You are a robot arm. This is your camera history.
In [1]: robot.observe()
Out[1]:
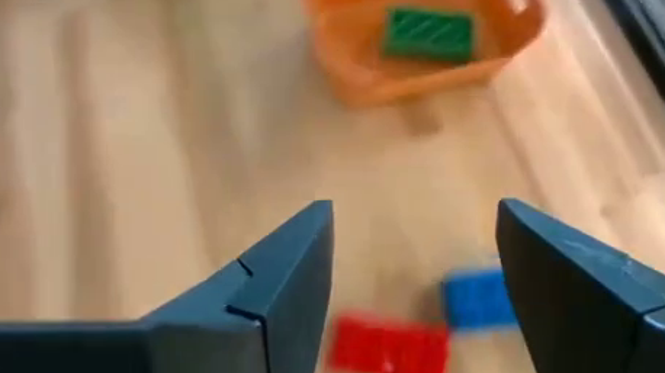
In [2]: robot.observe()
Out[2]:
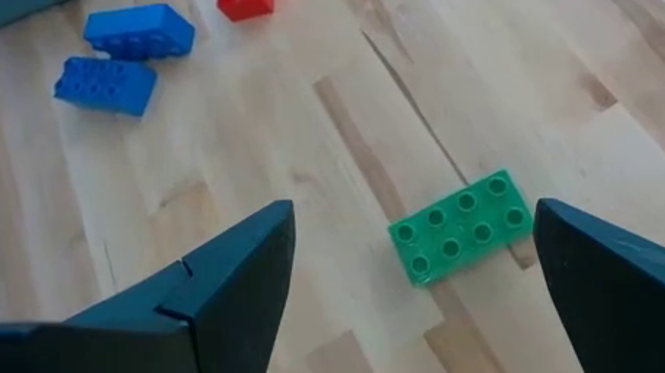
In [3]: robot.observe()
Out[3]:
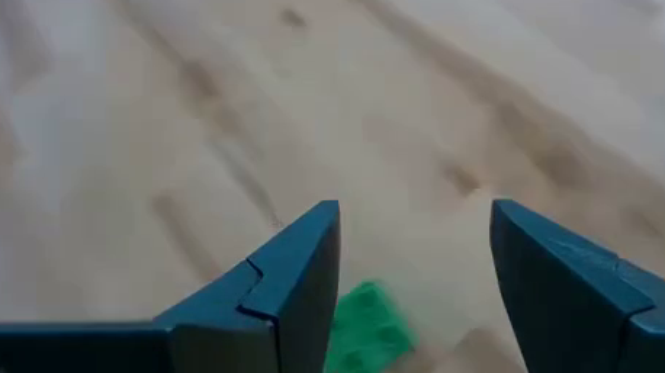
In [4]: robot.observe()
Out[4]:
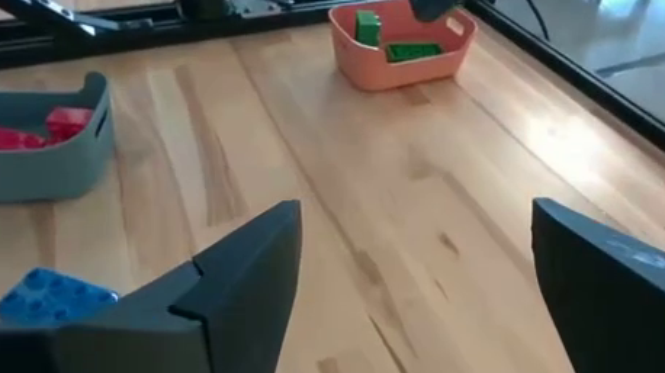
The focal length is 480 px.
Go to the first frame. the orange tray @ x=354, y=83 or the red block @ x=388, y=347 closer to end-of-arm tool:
The red block
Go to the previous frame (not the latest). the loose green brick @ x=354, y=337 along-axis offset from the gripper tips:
51 millimeters
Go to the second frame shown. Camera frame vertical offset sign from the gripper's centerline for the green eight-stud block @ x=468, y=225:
Down
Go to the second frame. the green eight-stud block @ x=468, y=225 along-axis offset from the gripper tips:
96 millimeters
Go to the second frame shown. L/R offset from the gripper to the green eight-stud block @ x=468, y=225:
Right by 29 millimeters
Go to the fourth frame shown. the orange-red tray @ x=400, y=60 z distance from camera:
520 millimeters
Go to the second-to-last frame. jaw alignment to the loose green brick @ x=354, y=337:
Left by 22 millimeters / down by 80 millimeters
